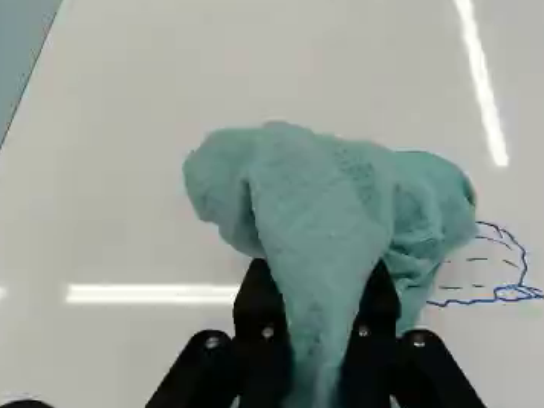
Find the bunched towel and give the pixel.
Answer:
[323,196]

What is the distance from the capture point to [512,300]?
25.3cm

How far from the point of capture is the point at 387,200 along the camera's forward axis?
166 millimetres

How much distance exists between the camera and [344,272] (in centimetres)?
13.5

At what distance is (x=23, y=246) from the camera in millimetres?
327

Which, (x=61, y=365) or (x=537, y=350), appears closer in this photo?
(x=537, y=350)

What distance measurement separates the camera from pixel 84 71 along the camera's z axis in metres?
0.408

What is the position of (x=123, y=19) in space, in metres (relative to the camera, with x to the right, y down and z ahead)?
(-0.173, -0.218, 0.438)

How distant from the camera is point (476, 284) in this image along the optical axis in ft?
0.856

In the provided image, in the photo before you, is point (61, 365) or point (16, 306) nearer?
point (61, 365)

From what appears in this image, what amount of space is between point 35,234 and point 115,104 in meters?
0.142

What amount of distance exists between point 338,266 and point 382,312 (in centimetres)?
2.4

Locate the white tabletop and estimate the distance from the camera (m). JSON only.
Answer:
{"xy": [174, 202], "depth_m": 0.325}

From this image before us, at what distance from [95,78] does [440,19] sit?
379 millimetres

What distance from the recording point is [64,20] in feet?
1.474

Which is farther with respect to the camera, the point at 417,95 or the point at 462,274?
the point at 417,95

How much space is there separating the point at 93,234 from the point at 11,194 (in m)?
0.097

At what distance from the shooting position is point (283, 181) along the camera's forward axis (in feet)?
0.510

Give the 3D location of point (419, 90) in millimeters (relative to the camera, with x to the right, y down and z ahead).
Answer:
(145, -112, 340)
